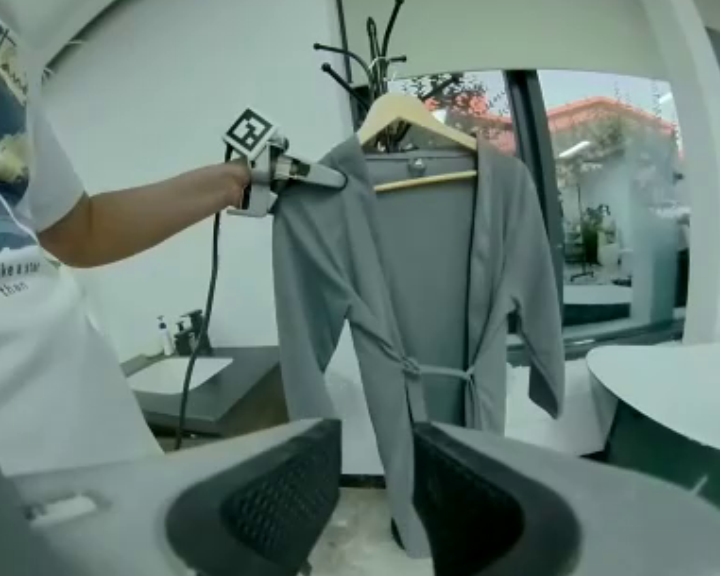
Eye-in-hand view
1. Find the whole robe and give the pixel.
<416, 267>
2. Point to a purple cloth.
I can't spot any purple cloth.
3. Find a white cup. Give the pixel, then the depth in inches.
I can't find the white cup in this picture.
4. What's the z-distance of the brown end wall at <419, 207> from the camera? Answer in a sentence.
I can't see the brown end wall here.
